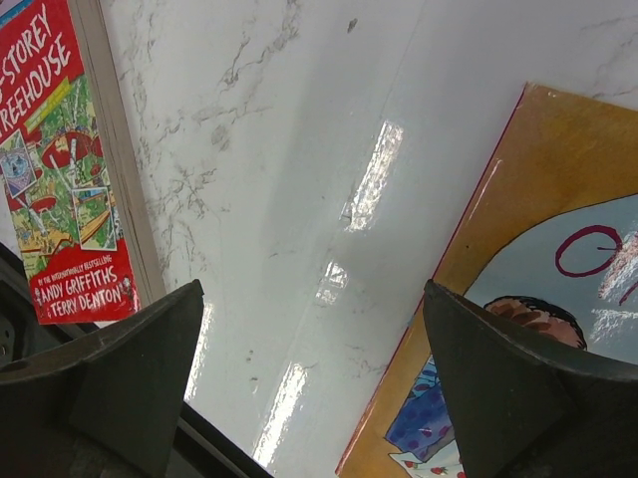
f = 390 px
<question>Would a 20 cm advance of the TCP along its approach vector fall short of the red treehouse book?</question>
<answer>No</answer>
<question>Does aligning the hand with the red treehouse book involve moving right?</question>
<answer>No</answer>
